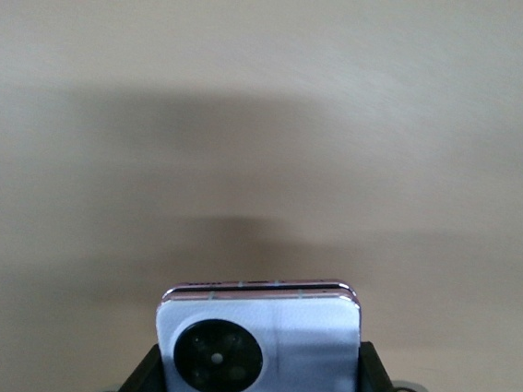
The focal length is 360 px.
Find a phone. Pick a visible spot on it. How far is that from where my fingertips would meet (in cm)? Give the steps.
Where the fingertips would meet: at (263, 352), depth ≈ 16.4 cm
Phone: at (260, 365), depth ≈ 12.9 cm
Ahead = object depth − fingertip depth = 12.9 − 16.4 = -3.5 cm
Right of the fingertips ≈ 0.1 cm
Down from the fingertips ≈ -0.8 cm
Distance = √(ahead² + right² + down²) = √((-3.5)² + 0.1² + (-0.8)²) = 3.6 cm
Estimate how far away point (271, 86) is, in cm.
21.3
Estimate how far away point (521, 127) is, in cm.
21.9
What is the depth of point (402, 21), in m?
0.20
